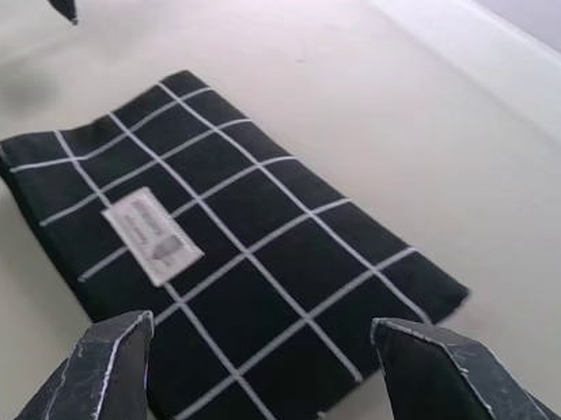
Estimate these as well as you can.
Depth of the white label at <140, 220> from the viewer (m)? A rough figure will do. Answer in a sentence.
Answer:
Looking through the camera, the white label at <140, 220> is about 0.26 meters away.
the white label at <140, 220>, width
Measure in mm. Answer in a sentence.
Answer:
The true width of the white label at <140, 220> is 25 millimeters.
